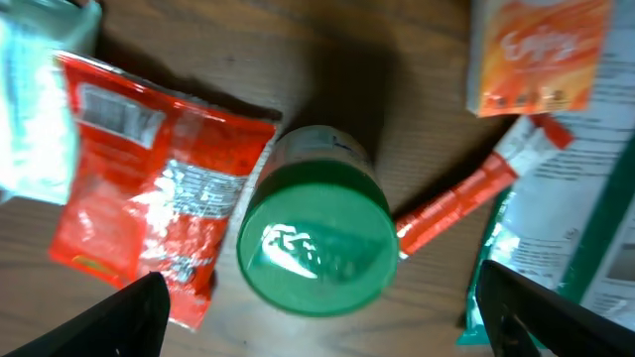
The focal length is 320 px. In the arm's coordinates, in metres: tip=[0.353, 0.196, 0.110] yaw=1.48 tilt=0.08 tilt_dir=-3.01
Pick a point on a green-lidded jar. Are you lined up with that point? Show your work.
Green-lidded jar: pixel (318, 243)
Going straight down, the gripper lands at: (315, 248)
Gap right in the image ≈ 0.001 m
Gap up in the image ≈ 0.002 m
Image right, in the arm's axes = (cos(yaw), sin(yaw)) = (cos(1.48), sin(1.48)) = (0.091, 0.996)
Image up, in the arm's axes = (-sin(yaw), cos(yaw)) = (-0.996, 0.091)
Move = gap right × image right + gap up × image up = 0.001 × (0.091, 0.996) + 0.002 × (-0.996, 0.091) = (-0.002, 0.001) m
New position = tip + move = (0.353, 0.196) + (-0.002, 0.001) = (0.351, 0.197) m
Length of the move = √((-0.002)² + 0.001²) = 0.002 m
Lined up (within 0.02 m)? 0.002 < 0.02, so yes
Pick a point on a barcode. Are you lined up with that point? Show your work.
Barcode: pixel (113, 113)
Going straight down, the gripper lands at: (315, 248)
Gap right in the image ≈ -0.106 m
Gap up in the image ≈ 0.040 m
Image right, in the arm's axes = (cos(yaw), sin(yaw)) = (cos(1.48), sin(1.48)) = (0.091, 0.996)
Image up, in the arm's axes = (-sin(yaw), cos(yaw)) = (-0.996, 0.091)
Move = gap right × image right + gap up × image up = -0.106 × (0.091, 0.996) + 0.040 × (-0.996, 0.091) = (-0.049, -0.102) m
New position = tip + move = (0.353, 0.196) + (-0.049, -0.102) = (0.304, 0.094) m
Length of the move = √((-0.049)² + (-0.102)²) = 0.113 m
Lined up (within 0.02 m)? 0.113 ≥ 0.02, so no
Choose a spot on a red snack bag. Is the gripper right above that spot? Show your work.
Red snack bag: pixel (171, 152)
Going straight down, the gripper lands at: (315, 248)
Gap right in the image ≈ -0.077 m
Gap up in the image ≈ 0.020 m
Image right, in the arm's axes = (cos(yaw), sin(yaw)) = (cos(1.48), sin(1.48)) = (0.091, 0.996)
Image up, in the arm's axes = (-sin(yaw), cos(yaw)) = (-0.996, 0.091)
Move = gap right × image right + gap up × image up = -0.077 × (0.091, 0.996) + 0.020 × (-0.996, 0.091) = (-0.027, -0.075) m
New position = tip + move = (0.353, 0.196) + (-0.027, -0.075) = (0.326, 0.121) m
Length of the move = √((-0.027)² + (-0.075)²) = 0.080 m
Lined up (within 0.02 m)? 0.080 ≥ 0.02, so no
